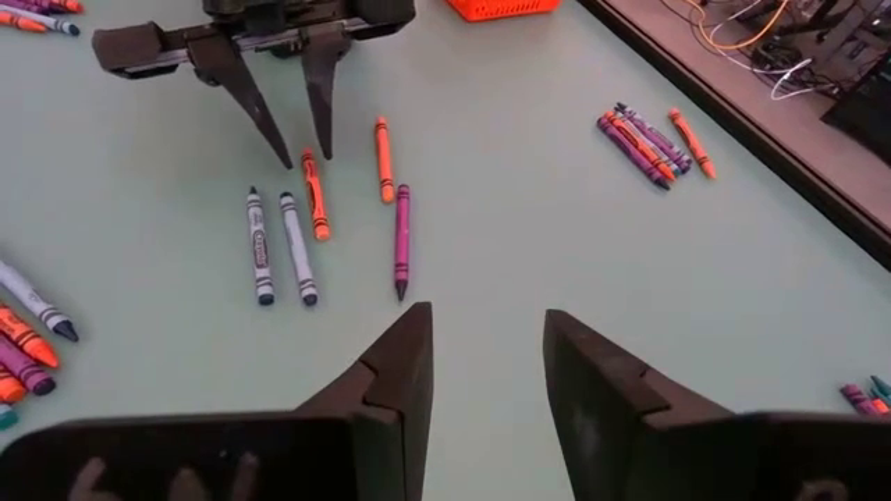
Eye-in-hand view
the purple crayon at (x=604, y=125) vert. offset from the gripper axis, wrist cam (inches) = up: 0.8
the purple-pink crayon at (x=17, y=361) vert. offset from the gripper axis, wrist cam (inches) = down: 2.4
jaw tip to the orange crayon at (x=655, y=159) distance (inches) = 12.7
the purple-pink crayon at (x=17, y=361) distance along gripper axis (inches) = 3.0
forward reach from fingertips to the purple crayon at (x=604, y=125) (inches) = 12.4
the purple-pink crayon at (x=17, y=361) sideways correction (inches) = left: 8.2
